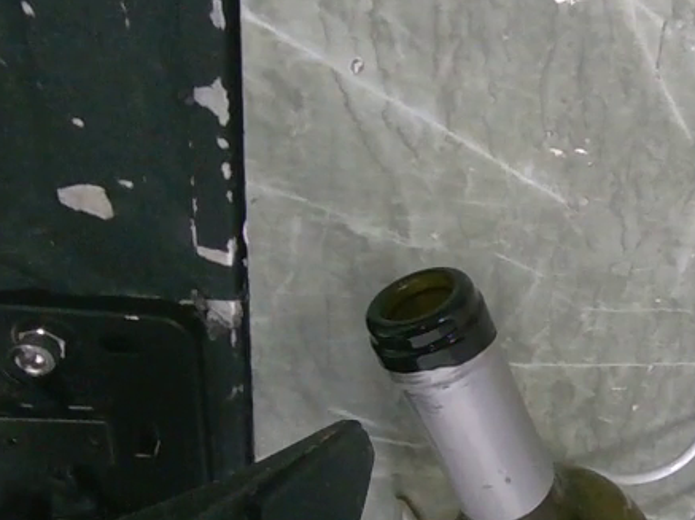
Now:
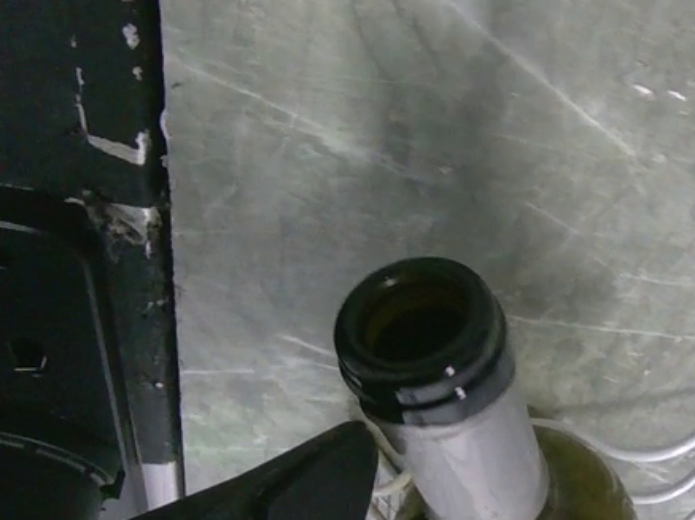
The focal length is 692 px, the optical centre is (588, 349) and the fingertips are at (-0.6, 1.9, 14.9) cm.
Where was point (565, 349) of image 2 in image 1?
[559, 391]
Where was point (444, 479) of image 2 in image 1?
[455, 436]
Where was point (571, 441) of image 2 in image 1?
[583, 470]
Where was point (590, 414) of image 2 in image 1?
[600, 463]
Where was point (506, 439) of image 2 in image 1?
[500, 398]
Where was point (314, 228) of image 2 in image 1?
[349, 301]
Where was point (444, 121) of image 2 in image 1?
[428, 198]
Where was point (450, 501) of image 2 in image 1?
[463, 467]
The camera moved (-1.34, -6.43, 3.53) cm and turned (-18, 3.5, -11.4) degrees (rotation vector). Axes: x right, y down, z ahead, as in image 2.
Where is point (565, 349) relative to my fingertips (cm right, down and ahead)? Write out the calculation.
Same point in image 1: (559, 391)
Lens distortion: small
Corrected for the turn = (559, 391) rotated by (18, -3.5, 11.4) degrees = (529, 159)
Disparity in y = 159 - 349 = -190 px
Pixels from centre = 159 - 349 = -190 px
Depth = (focal length · move down - pixels from centre · move ahead) / disparity = (692 · (-6.43) - (-190) · 3.53) / (-190) = (-4449.56 - (-670.7)) / (-190) = -3778.86 / (-190) = 19.9 cm
Right of the camera = (x - centre x) · depth / focal length = (565 - 588) · 19.9 / 692 = -0.7 cm
Down from the camera = (y - centre y) · depth / focal length = (349 - 349) · 19.9 / 692 = 0.0 cm
Offset = (right, down, depth) - fingertips = (-0.7, 0.0, 19.9) - (-0.6, 1.9, 14.9) = (-0.1, -1.9, 5.0) cm
Between the fingers? no
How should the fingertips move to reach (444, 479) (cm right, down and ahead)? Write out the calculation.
Same point in image 1: (455, 436)
Lens distortion: small
Corrected for the turn = (455, 436) rotated by (18, -3.5, 11.4) degrees = (415, 184)
Disparity in y = 184 - 479 = -295 px
Pixels from centre = 184 - 349 = -165 px
Depth = (focal length · move down - pixels from centre · move ahead) / disparity = (692 · (-6.43) - (-165) · 3.53) / (-295) = (-4449.56 - (-582.45)) / (-295) = -3867.11 / (-295) = 13.1 cm
Right of the camera = (x - centre x) · depth / focal length = (444 - 588) · 13.1 / 692 = -2.7 cm
Down from the camera = (y - centre y) · depth / focal length = (479 - 349) · 13.1 / 692 = 2.5 cm
Offset = (right, down, depth) - fingertips = (-2.7, 2.5, 13.1) - (-0.6, 1.9, 14.9) = (-2.1, 0.6, -1.8) cm
Between the fingers? maybe
